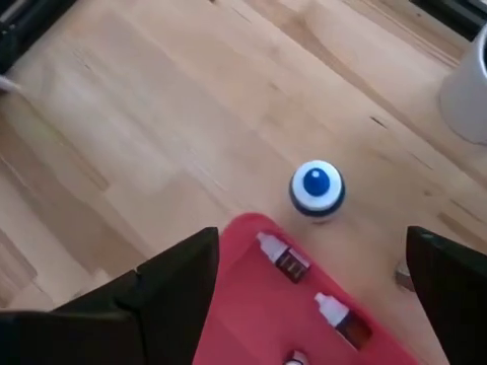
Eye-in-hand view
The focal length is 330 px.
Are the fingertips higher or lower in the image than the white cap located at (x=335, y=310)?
higher

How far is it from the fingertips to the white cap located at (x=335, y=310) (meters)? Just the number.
0.16

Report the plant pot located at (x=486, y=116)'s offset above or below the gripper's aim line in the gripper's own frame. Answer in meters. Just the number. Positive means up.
0.02

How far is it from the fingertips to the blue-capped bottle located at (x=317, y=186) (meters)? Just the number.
0.07

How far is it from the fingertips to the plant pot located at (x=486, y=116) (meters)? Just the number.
0.18

